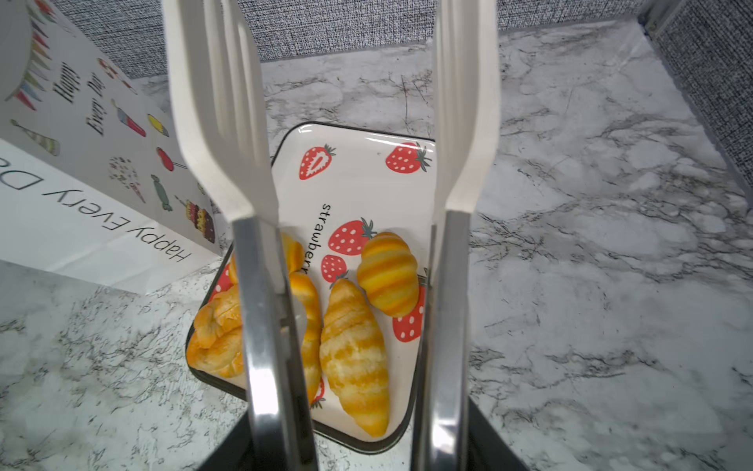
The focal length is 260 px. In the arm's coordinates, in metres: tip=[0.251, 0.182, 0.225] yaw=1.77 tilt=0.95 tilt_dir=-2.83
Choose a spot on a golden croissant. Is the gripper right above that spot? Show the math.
Golden croissant: at (351, 350)
Where the gripper would land: (393, 373)
Error right in the picture ≈ -0.035 m
Error up in the picture ≈ 0.018 m
Picture right, in the arm's axes = (cos(yaw), sin(yaw)) = (cos(1.77), sin(1.77)) = (-0.198, 0.980)
Picture up, in the arm's axes = (-sin(yaw), cos(yaw)) = (-0.980, -0.198)
Move = error right × picture right + error up × picture up = -0.035 × (-0.198, 0.980) + 0.018 × (-0.980, -0.198) = (-0.011, -0.038) m
New position = tip + move = (0.251, 0.182) + (-0.011, -0.038) = (0.240, 0.144) m
Distance to move = √((-0.011)² + (-0.038)²) = 0.040 m
Lined up (within 0.02 m)? 0.040 ≥ 0.02, so no
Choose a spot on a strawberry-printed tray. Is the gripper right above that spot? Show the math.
Strawberry-printed tray: at (354, 179)
Where the gripper would land: (393, 373)
Error right in the picture ≈ -0.043 m
Error up in the picture ≈ 0.235 m
Picture right, in the arm's axes = (cos(yaw), sin(yaw)) = (cos(1.77), sin(1.77)) = (-0.198, 0.980)
Picture up, in the arm's axes = (-sin(yaw), cos(yaw)) = (-0.980, -0.198)
Move = error right × picture right + error up × picture up = -0.043 × (-0.198, 0.980) + 0.235 × (-0.980, -0.198) = (-0.222, -0.089) m
New position = tip + move = (0.251, 0.182) + (-0.222, -0.089) = (0.029, 0.093) m
Distance to move = √((-0.222)² + (-0.089)²) = 0.239 m
Lined up (within 0.02 m)? 0.239 ≥ 0.02, so no
